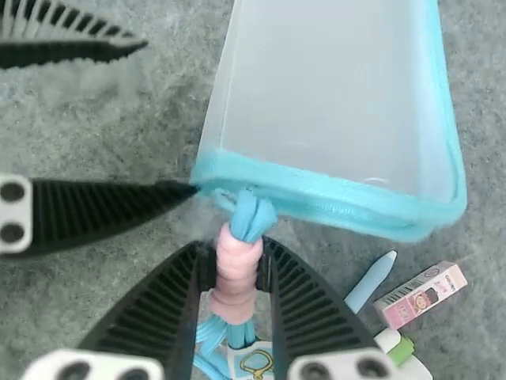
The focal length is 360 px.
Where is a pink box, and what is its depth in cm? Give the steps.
Location: (421, 293)
Endpoints: (383, 317), (459, 268)
Size in pixels = sqrt((459 - 383)^2 + (317 - 268)^2) = 90 px
Actual size ≈ 5.9 cm
Depth = focal length * actual size / size in pixels = 360 * 5.9 / 90 = 23.6 cm
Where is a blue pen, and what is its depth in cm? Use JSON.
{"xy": [371, 284], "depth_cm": 23.5}
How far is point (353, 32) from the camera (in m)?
0.245
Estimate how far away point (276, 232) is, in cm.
23.3
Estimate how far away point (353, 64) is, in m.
0.240
